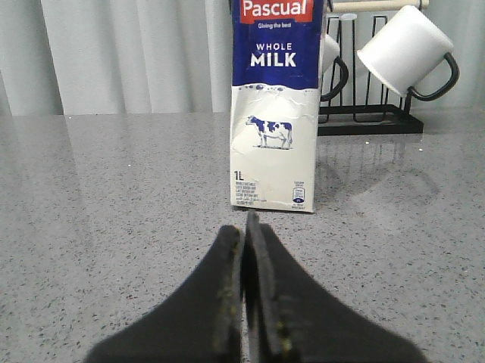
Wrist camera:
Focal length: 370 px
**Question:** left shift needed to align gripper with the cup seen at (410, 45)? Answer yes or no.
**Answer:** No.

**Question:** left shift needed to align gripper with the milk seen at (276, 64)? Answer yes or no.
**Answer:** No.

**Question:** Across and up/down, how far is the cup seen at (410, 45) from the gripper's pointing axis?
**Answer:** 8.4 inches to the right, 1.9 inches up.

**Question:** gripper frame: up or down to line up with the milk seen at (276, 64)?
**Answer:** Up.

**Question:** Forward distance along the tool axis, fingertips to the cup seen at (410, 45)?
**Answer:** 15.3 inches.

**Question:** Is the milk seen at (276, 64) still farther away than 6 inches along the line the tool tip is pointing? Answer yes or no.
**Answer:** Yes.

